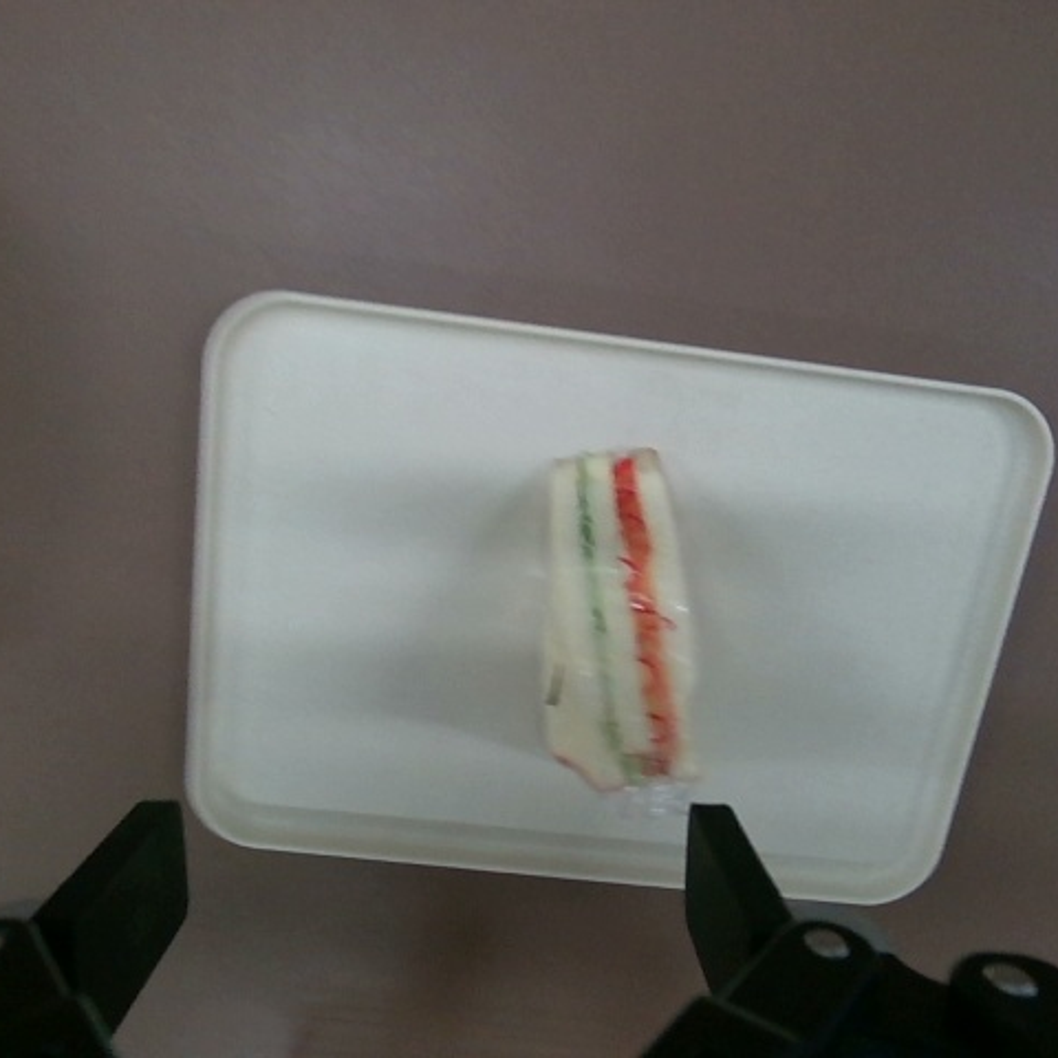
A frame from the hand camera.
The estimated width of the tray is 270 mm.
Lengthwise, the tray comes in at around 388 mm.
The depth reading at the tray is 399 mm.
